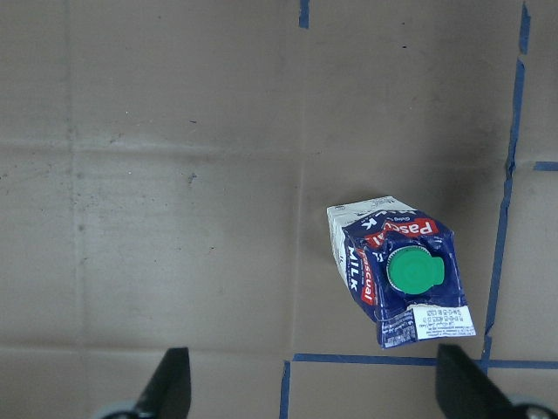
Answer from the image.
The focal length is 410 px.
How far sideways must you move the gripper to be aligned with the milk? -> right by 6.6 cm
Measured only along the gripper's pointing direction, how far away from the fingertips is the milk? -> 11.4 cm
how much up/down does the arm need to go, in the gripper's own frame, to face the milk straight on -> up by 0.5 cm
